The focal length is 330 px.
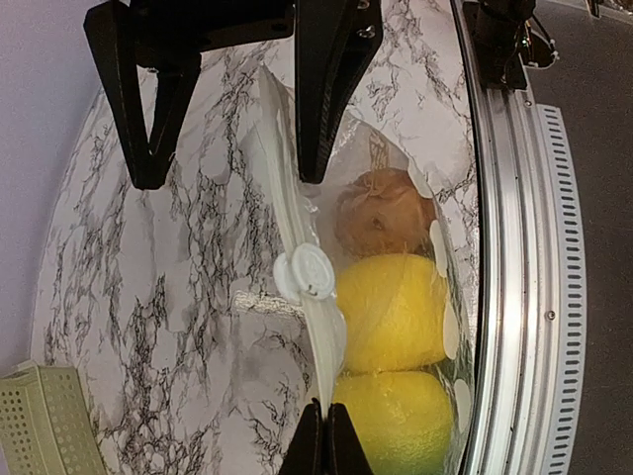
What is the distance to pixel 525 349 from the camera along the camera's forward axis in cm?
29.8

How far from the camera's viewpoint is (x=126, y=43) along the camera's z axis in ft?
0.322

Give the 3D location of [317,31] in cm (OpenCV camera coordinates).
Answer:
(-0.1, -6.1, 8.2)

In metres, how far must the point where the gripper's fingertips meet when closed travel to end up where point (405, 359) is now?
0.047

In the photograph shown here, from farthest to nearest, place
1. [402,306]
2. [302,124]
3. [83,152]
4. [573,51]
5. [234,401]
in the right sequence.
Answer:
[83,152], [573,51], [234,401], [402,306], [302,124]

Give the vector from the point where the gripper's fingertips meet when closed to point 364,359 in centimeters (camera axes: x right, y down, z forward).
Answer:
(1.5, -0.9, 2.9)

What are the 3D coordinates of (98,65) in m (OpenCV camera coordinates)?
(-0.088, -0.070, 0.097)

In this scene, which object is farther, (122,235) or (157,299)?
(122,235)

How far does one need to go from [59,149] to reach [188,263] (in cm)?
43.0

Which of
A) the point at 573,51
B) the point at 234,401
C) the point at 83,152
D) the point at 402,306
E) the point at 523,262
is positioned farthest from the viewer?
the point at 83,152

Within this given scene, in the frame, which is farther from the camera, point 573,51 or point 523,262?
point 573,51

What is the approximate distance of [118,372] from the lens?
38.4 cm

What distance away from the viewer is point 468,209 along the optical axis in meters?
0.349

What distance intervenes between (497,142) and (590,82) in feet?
0.748

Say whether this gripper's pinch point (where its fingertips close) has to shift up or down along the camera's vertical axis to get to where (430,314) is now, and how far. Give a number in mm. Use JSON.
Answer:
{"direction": "up", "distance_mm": 23}

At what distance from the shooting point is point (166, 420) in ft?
1.162

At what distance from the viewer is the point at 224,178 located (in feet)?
1.384

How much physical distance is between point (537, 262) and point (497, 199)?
0.282 ft

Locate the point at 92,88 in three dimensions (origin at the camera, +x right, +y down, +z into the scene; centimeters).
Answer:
(-50.7, -34.2, 55.9)

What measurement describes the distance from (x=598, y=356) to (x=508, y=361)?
0.395 feet

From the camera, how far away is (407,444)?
107 millimetres

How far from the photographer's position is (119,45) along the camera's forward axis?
0.311 feet

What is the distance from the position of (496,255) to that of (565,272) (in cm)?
9.0

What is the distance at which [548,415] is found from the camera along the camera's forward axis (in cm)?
27.3

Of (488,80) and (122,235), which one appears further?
(122,235)

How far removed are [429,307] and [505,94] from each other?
389 millimetres

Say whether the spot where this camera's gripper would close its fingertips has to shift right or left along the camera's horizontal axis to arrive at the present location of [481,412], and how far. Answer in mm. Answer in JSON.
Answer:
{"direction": "right", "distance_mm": 165}
